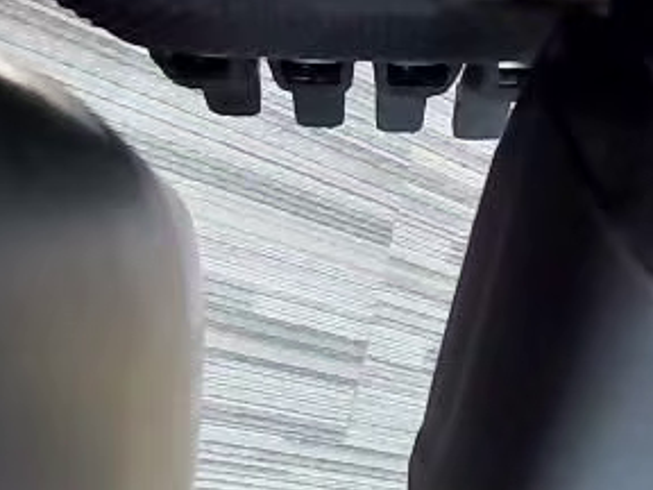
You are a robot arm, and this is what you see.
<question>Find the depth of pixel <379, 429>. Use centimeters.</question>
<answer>That's 66.8 cm.</answer>
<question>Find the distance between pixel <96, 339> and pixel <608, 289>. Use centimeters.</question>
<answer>Just about 7.6 cm.</answer>
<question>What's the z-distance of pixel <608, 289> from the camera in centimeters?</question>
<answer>About 3.9 cm from the camera.</answer>
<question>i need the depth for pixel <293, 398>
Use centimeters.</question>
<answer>I'd estimate 62.8 cm.</answer>
